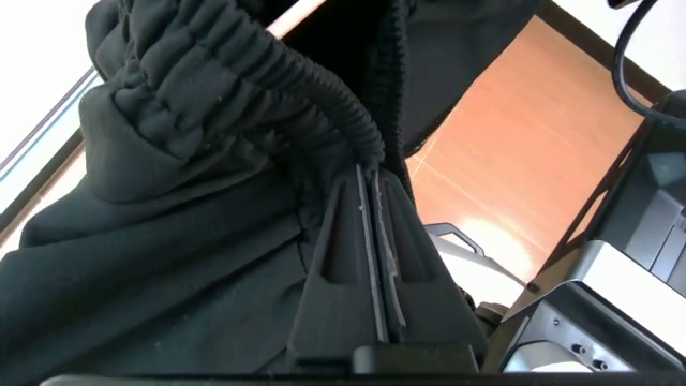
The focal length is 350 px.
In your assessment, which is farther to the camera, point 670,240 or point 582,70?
point 582,70

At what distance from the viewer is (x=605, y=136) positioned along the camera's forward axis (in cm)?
133.3

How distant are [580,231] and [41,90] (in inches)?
55.81

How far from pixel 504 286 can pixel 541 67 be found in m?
0.94

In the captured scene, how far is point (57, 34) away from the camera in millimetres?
1045

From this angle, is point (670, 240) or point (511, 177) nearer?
point (670, 240)

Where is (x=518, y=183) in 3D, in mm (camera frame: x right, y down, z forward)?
(651, -34, 1270)

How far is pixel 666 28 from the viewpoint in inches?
46.25

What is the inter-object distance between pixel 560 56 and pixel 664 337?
1.36 meters

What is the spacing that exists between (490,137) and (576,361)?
107.3cm

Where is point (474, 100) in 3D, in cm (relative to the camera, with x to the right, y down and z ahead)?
(50.6, -35.0, 131.2)

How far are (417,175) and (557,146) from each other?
56.1 cm

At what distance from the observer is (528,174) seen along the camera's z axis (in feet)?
4.20

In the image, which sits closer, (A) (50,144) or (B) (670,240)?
(B) (670,240)

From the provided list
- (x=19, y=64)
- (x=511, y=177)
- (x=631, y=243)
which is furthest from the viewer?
(x=511, y=177)

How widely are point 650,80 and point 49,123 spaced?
83.23 inches

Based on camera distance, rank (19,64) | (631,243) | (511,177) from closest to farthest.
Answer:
(631,243), (19,64), (511,177)

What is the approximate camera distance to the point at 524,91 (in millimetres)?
1337

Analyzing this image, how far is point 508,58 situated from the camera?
1.35 metres

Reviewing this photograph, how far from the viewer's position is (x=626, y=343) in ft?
1.14

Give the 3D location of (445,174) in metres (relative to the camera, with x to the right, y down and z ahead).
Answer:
(0.379, -0.068, 1.259)

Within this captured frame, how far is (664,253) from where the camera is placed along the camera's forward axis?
0.35 m

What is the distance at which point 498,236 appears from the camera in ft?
4.01
